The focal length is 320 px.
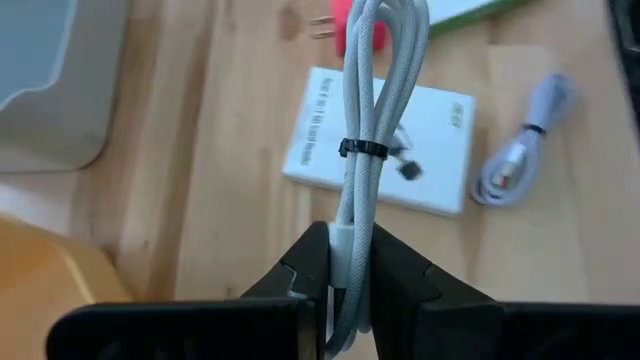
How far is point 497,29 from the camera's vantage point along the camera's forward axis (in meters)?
0.259

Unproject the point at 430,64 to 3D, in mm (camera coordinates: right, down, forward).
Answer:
(85, -93, 253)

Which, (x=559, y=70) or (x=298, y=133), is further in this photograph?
(x=559, y=70)

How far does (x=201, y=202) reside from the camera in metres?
0.231

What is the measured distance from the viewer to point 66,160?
22.5 cm

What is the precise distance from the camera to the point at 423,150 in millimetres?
218

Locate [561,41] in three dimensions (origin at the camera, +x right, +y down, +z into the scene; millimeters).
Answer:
(190, -112, 254)

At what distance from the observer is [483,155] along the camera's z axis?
231 mm

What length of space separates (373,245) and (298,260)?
22 mm

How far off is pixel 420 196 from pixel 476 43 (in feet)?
0.465

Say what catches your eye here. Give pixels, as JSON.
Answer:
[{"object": "bundled cable", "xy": [362, 120]}]

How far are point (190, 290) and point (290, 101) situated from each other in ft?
0.502

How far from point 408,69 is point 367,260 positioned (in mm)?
54

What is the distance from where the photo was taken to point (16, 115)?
0.567 feet

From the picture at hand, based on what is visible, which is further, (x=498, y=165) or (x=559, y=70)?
(x=559, y=70)

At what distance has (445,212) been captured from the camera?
20.9 centimetres

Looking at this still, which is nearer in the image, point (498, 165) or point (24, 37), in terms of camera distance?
point (498, 165)

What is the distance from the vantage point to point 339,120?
0.226 m
